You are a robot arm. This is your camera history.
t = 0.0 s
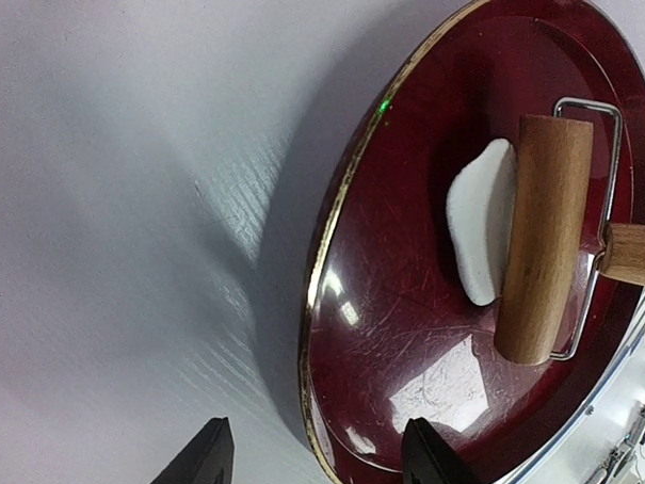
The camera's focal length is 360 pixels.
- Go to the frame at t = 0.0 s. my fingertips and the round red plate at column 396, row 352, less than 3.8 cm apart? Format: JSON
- {"result": false}
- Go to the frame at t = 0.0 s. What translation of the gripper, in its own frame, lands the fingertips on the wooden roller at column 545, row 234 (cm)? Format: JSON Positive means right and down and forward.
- {"right_cm": 8.3, "down_cm": -4.1, "forward_cm": 4.7}
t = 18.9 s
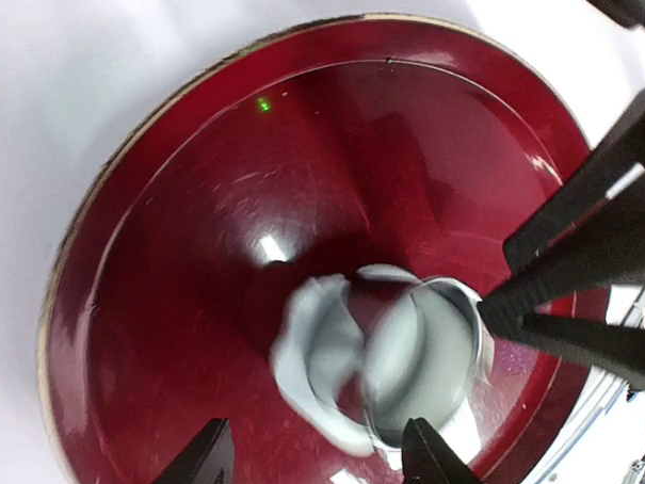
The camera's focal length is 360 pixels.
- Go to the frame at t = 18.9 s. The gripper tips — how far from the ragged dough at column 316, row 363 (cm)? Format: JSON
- {"result_cm": 3.8}
